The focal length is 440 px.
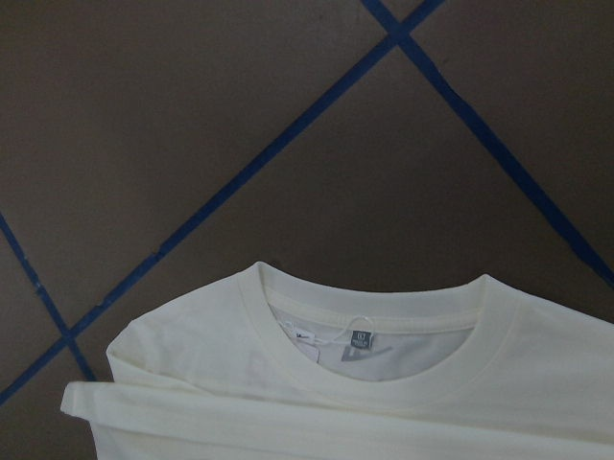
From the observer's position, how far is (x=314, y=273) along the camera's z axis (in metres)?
0.338

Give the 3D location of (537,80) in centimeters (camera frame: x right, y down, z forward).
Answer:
(14.8, -9.6, 28.6)

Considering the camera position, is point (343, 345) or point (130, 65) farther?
point (130, 65)

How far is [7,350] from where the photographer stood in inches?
17.69

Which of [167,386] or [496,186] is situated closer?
[496,186]

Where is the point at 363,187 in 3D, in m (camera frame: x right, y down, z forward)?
(0.040, -0.030, 0.325)

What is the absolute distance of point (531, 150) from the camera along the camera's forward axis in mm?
288

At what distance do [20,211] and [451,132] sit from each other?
0.411 m

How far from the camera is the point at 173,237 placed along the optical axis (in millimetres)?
380

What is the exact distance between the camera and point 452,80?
0.997 ft

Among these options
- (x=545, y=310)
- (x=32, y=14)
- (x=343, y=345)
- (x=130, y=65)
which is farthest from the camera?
(x=32, y=14)

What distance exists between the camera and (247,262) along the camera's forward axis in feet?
1.173

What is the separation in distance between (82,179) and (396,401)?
1.107 ft

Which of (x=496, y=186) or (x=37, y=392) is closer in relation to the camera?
(x=496, y=186)

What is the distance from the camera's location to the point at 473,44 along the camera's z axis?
299 millimetres

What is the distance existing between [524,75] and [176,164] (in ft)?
0.896

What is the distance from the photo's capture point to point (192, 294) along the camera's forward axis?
0.368m

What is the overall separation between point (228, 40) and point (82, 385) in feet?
1.071

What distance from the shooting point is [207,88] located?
0.368 meters

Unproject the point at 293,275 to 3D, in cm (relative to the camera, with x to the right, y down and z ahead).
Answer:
(-1.2, 3.7, 34.4)

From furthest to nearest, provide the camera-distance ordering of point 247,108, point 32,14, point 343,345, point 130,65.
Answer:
point 32,14
point 130,65
point 247,108
point 343,345

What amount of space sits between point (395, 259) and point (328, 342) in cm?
8.1

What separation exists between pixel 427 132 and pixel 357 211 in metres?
0.074
